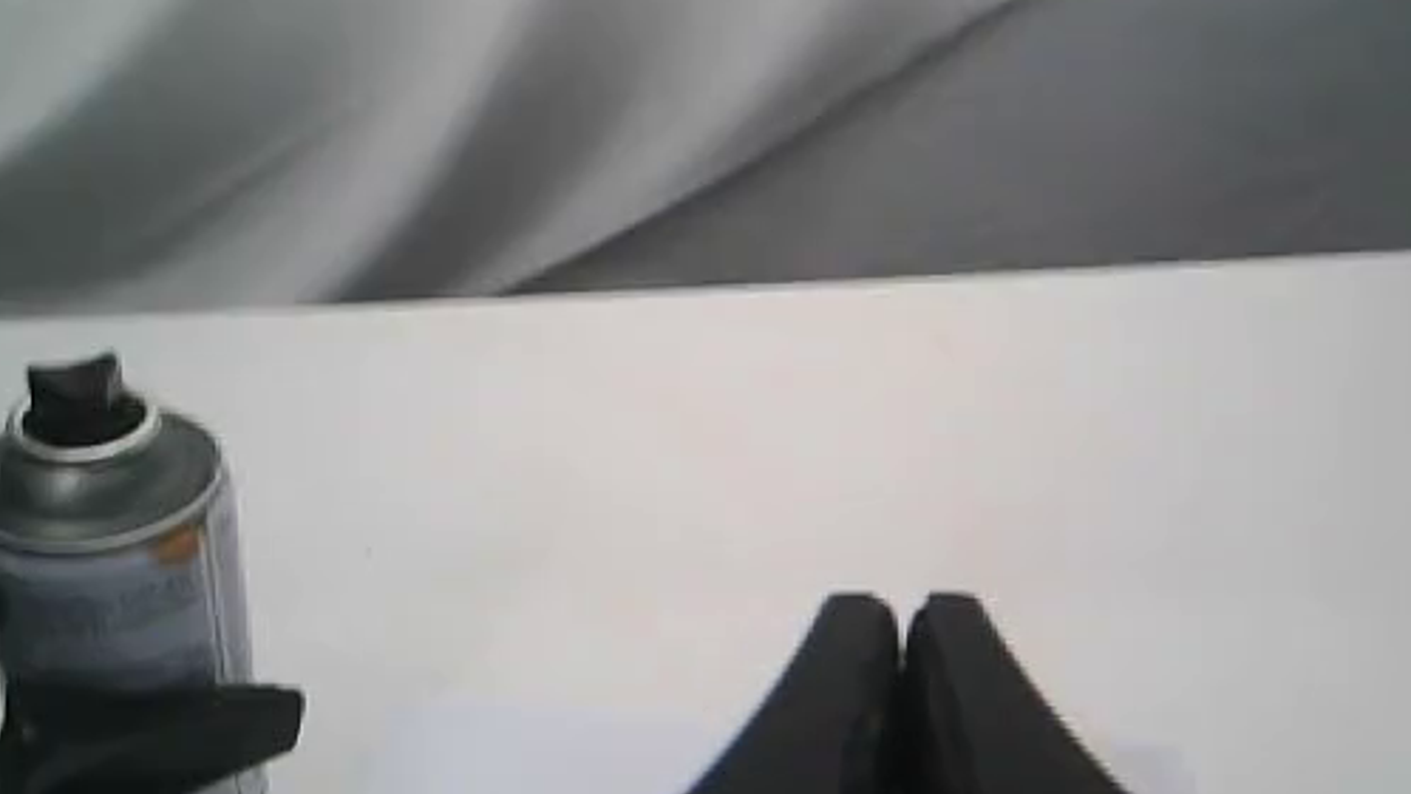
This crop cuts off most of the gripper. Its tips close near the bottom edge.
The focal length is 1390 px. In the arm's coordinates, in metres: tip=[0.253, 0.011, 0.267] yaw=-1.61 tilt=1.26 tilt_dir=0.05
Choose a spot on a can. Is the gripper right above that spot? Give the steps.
Can: at (106, 503)
Where the gripper would land: below the image
Offset right in the image ≈ -0.207 m
Offset up in the image ≈ 0.164 m
Image right, in the arm's axes = (cos(yaw), sin(yaw)) = (cos(-1.61), sin(-1.61)) = (-0.039, -0.999)
Image up, in the arm's axes = (-sin(yaw), cos(yaw)) = (0.999, -0.039)
Move = offset right × image right + offset up × image up = -0.207 × (-0.039, -0.999) + 0.164 × (0.999, -0.039) = (0.172, 0.200) m
Target = tip + move = (0.253, 0.011) + (0.172, 0.200) = (0.425, 0.211) m
Distance to move = √(0.172² + 0.200²) = 0.264 m
Lined up (within 0.02 m)? 0.264 ≥ 0.02, so no
